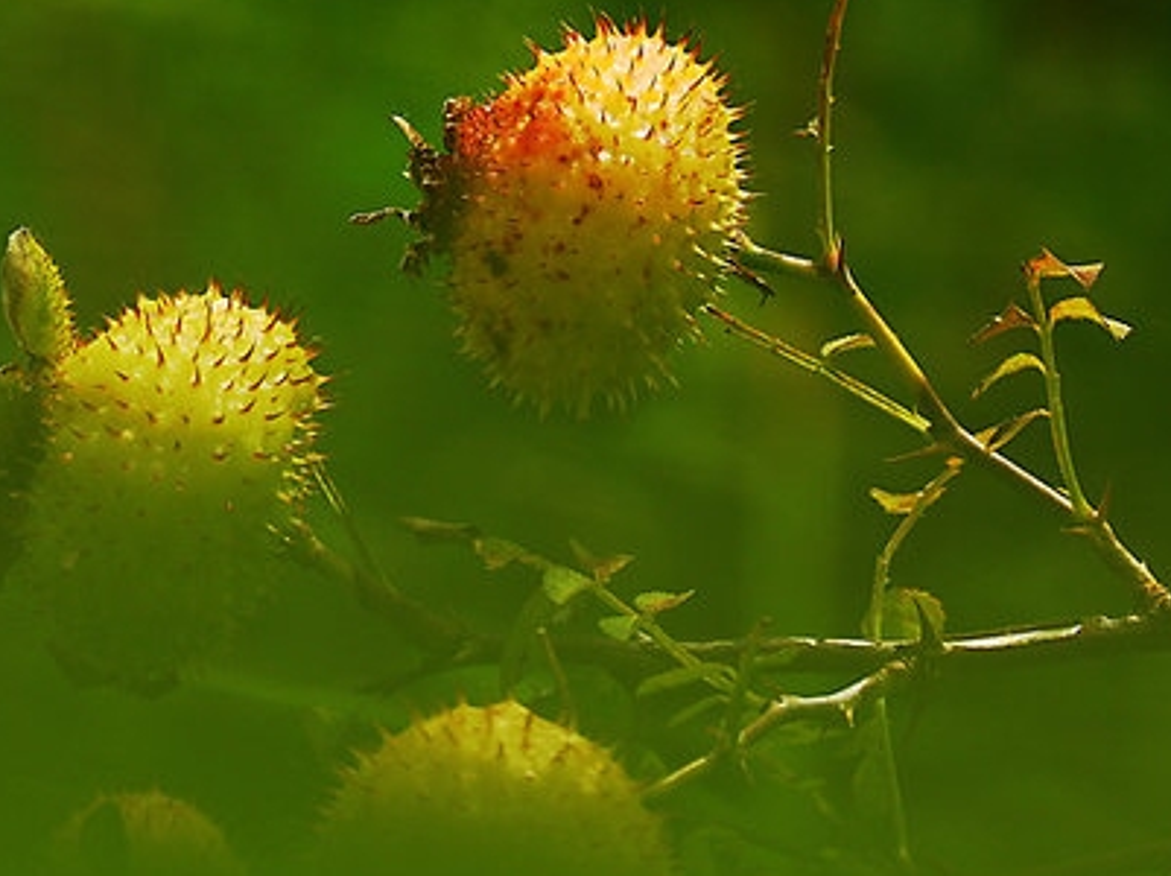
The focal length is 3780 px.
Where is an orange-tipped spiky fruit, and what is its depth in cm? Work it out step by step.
Location: (135, 471)
Edge pixels: (106, 675), (164, 296)
Span in pixels = √((164 − 106)² + (675 − 296)²) = 383 px
Physical span ≈ 3.8 cm
Depth = focal length × physical span / span in pixels = 3780 × 3.8 / 383 = 37.5 cm
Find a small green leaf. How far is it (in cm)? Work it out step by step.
Location: (36, 299)
Edge pixels: (16, 232), (54, 360)
Span in pixels = √((54 − 16)² + (360 − 232)²) = 134 px
Physical span ≈ 1.3 cm
Depth = focal length × physical span / span in pixels = 3780 × 1.3 / 134 = 36.7 cm
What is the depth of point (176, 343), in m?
0.380
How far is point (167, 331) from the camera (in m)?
0.382
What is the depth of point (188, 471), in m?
0.373
